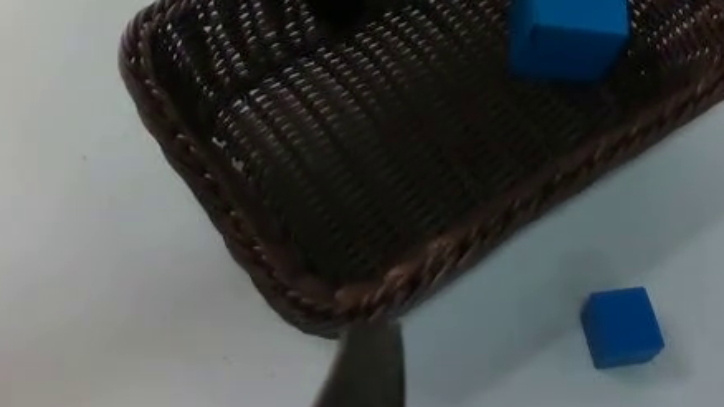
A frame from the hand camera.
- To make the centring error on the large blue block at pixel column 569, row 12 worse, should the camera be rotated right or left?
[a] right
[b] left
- [b]
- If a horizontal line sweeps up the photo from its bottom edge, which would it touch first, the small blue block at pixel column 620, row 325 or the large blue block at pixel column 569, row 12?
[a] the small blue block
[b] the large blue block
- [a]
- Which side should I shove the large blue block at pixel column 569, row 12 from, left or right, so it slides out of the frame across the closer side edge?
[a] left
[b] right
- [a]
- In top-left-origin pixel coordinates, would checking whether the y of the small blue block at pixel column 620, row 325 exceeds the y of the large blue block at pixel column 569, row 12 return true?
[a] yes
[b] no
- [a]
